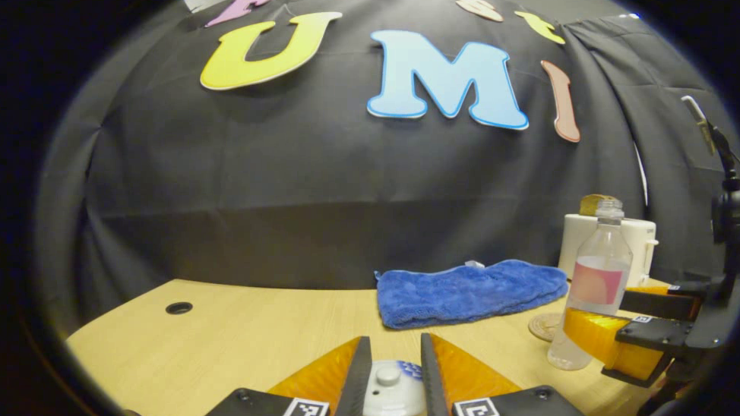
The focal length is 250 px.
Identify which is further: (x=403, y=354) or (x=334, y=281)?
(x=334, y=281)

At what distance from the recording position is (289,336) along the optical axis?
0.286m

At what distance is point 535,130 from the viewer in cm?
48.4

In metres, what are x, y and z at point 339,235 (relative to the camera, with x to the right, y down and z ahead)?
(-0.061, 0.061, 0.470)

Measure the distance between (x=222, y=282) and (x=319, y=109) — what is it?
483 mm

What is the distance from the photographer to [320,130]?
1.494 ft

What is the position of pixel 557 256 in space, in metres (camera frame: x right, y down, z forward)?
(0.515, 0.142, 0.512)

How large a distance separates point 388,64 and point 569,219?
23.03 inches

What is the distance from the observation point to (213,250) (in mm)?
453

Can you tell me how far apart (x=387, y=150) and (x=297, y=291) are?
1.239 feet

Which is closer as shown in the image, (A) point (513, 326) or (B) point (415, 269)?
(A) point (513, 326)

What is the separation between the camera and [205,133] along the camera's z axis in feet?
1.397

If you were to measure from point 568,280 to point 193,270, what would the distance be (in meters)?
0.902

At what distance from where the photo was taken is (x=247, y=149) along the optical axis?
17.38 inches

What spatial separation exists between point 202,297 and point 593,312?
0.632 meters

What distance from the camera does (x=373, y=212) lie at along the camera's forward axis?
0.470m

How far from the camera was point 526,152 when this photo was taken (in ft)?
1.595

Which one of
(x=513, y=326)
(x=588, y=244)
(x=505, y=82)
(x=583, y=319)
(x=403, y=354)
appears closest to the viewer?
(x=583, y=319)

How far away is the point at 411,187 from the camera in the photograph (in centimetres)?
47.3

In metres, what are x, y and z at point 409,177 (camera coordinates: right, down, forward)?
(0.078, -0.070, 0.471)

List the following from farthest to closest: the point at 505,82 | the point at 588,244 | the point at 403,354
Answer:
the point at 505,82 → the point at 403,354 → the point at 588,244

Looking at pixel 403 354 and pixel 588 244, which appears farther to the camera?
pixel 403 354

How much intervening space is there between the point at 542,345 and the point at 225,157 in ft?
2.164
